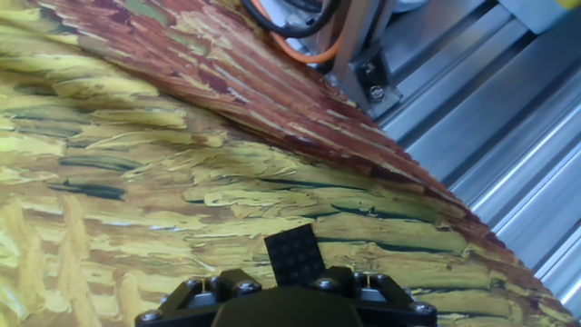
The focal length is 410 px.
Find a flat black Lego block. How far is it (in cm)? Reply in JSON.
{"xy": [295, 256], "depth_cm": 24.7}
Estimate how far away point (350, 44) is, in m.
0.24
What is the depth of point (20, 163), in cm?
25.9
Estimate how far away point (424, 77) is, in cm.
29.3
